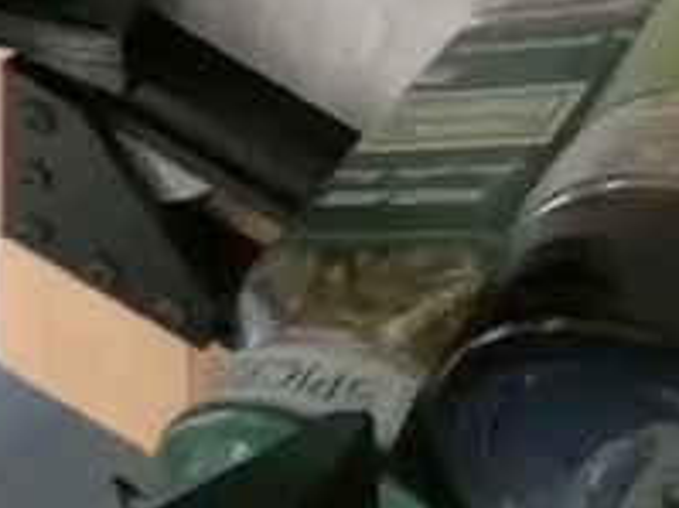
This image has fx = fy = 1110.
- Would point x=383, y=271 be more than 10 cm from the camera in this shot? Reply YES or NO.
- YES
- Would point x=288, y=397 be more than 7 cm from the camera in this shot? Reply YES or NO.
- YES
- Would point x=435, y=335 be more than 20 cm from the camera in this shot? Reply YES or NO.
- NO
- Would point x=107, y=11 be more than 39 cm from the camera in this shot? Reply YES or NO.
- NO
